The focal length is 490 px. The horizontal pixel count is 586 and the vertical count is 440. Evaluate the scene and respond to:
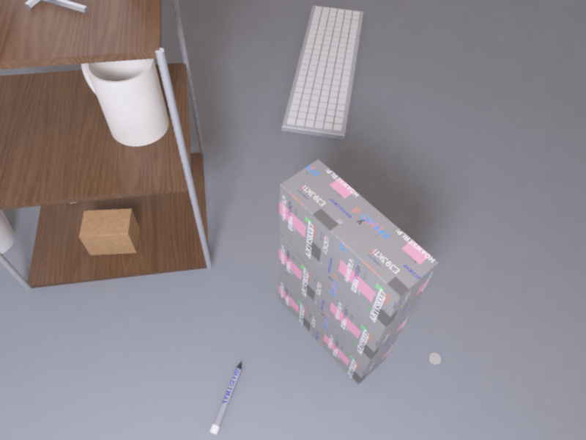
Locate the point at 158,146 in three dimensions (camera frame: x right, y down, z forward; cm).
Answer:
(-18.8, -10.3, 69.0)

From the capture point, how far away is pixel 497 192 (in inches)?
37.11

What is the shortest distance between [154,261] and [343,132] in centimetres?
45.1

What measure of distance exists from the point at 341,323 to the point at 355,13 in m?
0.876

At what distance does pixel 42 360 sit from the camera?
2.423 ft

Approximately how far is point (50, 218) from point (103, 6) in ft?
1.567

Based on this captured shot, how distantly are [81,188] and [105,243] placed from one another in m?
0.179

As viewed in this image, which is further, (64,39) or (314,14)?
(314,14)

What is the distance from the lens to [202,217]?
0.881m

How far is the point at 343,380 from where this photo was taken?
73.4 centimetres

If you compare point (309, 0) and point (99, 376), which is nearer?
point (99, 376)

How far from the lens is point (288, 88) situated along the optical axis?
3.578 ft

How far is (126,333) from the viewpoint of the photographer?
0.766 metres

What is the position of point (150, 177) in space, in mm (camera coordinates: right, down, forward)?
(-190, -56, 658)

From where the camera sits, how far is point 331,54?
1134 millimetres

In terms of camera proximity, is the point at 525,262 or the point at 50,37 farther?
the point at 525,262

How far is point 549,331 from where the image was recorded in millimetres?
787
